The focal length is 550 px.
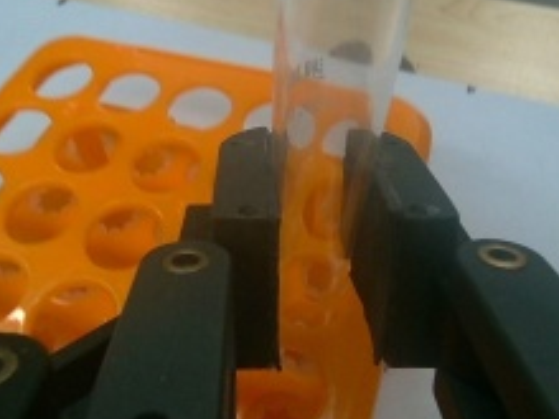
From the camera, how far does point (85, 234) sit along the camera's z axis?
13.0cm

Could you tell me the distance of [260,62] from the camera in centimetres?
24.0

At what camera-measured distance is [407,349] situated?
8.5cm

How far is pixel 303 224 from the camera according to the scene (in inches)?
3.42

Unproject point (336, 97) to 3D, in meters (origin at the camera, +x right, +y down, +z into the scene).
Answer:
(0.007, -0.014, 0.071)

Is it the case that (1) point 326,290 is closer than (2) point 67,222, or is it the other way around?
(1) point 326,290

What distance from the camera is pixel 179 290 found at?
0.069 meters

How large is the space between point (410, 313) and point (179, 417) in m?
0.043

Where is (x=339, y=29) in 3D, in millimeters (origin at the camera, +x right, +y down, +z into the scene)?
(7, -21, 64)

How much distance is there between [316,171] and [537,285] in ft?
0.106

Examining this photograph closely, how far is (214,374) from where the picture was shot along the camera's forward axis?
2.21 inches

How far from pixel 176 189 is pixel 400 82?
13.1 centimetres

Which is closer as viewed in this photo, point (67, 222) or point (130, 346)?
point (130, 346)

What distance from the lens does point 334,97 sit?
0.071 metres

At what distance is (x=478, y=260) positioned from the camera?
0.075 meters

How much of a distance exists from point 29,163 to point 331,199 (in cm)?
9.5

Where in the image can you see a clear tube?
(344,31)

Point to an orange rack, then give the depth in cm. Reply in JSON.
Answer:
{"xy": [49, 222], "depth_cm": 13.3}

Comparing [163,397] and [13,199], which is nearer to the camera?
[163,397]
